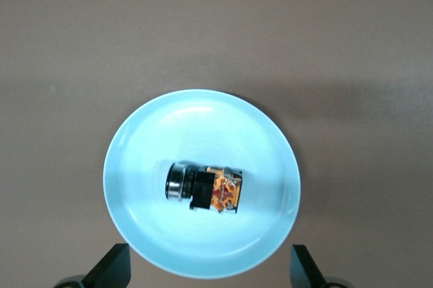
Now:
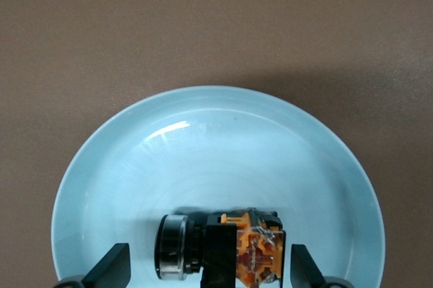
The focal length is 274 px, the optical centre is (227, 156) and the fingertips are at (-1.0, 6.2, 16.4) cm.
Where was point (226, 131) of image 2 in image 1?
[218, 117]
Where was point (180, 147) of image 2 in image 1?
[188, 123]
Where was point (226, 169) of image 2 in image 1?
[214, 140]
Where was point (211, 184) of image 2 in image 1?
[204, 148]
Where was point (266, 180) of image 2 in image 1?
[238, 150]
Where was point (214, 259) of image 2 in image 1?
[199, 191]
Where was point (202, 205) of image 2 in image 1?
[197, 160]
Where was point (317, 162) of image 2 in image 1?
[269, 144]
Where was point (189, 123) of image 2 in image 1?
[196, 109]
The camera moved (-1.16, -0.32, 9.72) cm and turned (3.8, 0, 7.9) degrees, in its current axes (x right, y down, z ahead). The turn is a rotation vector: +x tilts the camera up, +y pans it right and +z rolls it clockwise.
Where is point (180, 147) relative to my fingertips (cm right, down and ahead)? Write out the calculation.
Same point in image 1: (188, 123)
Lens distortion: small
Corrected for the turn = (188, 123) rotated by (-3.8, 0, -7.9) degrees = (185, 147)
Disparity in x = 185 − 180 = 5 px, too small to triangulate
Estimated depth ≈ 15.1 cm
Right of the camera = (x − centre x) × depth / focal length = (180 − 227) × 15.1 / 274 = -2.6 cm
Down from the camera = (y − centre y) × depth / focal length = (147 − 156) × 15.1 / 274 = -0.5 cm
From the fingertips = (right, down, depth) − fingertips = (-2.6, -0.5, 15.1) − (-1.0, 6.2, 16.4) = (-1.6, -6.7, -1.3) cm
Between the fingers? no
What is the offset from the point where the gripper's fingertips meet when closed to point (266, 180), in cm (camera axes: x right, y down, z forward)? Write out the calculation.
Same point in image 1: (238, 150)
Lens distortion: small
Corrected for the turn = (238, 150) rotated by (-3.8, 0, -7.9) degrees = (238, 167)
Disparity in x = 238 − 266 = -28 px
Pixels from centre = 238 − 227 = 11 px
Depth = (focal length × move right − pixels from centre × move ahead) / disparity = (274 × (-1.16) − 11 × 9.72) / (-28) = (-317.84 − 106.92) / (-28) = -424.76 / (-28) = 15.2 cm
Right of the camera = (x − centre x) × depth / focal length = (266 − 227) × 15.2 / 274 = 2.2 cm
Down from the camera = (y − centre y) × depth / focal length = (180 − 156) × 15.2 / 274 = 1.3 cm
From the fingertips = (right, down, depth) − fingertips = (2.2, 1.3, 15.2) − (-1.0, 6.2, 16.4) = (3.2, -4.9, -1.2) cm
Between the fingers? no
